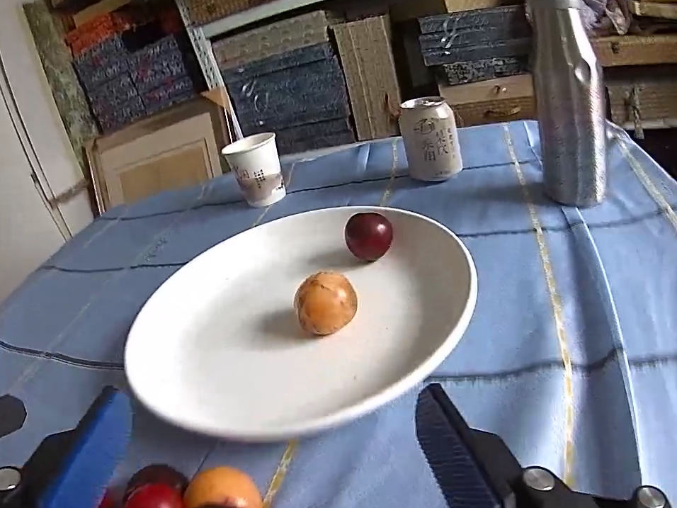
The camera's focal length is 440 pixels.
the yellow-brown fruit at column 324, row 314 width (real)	4.3 centimeters.
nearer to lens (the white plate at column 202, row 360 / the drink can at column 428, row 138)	The white plate.
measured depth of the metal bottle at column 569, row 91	28.7 centimeters.
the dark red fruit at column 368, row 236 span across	3.9 centimeters.
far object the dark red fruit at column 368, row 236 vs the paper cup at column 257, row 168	The paper cup.
